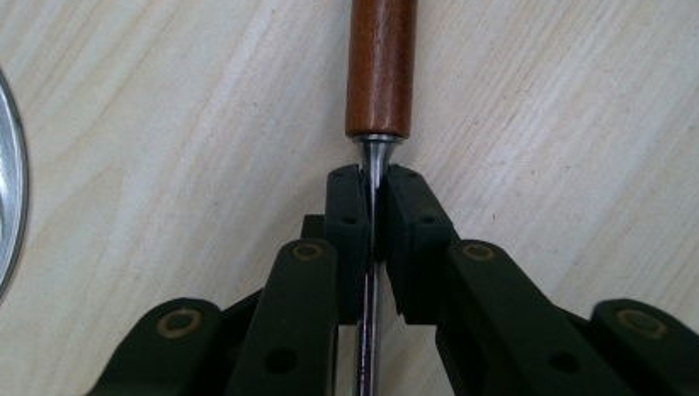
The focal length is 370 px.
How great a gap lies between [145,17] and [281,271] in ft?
0.311

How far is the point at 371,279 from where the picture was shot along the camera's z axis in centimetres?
9.3

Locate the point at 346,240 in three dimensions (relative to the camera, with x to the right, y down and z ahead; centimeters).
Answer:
(-0.1, 0.9, 7.8)

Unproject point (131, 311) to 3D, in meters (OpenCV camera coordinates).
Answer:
(-0.068, 0.036, 0.114)

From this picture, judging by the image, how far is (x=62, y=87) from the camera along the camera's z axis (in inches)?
4.44

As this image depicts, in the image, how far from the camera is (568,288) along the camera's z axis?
0.111 meters

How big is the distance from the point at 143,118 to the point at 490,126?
10.5cm

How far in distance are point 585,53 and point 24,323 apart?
0.628ft

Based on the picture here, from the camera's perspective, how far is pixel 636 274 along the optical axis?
0.110m

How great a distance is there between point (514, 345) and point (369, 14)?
0.244 feet

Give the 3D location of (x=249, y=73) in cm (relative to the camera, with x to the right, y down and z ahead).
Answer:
(-3.0, -3.7, 11.1)

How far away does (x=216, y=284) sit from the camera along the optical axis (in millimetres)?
113

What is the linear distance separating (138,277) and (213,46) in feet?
0.246

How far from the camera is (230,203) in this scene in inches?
4.42

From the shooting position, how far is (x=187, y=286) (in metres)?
0.114

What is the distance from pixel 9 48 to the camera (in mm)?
113

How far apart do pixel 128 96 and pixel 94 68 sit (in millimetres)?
14

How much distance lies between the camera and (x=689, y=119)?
10.8 centimetres
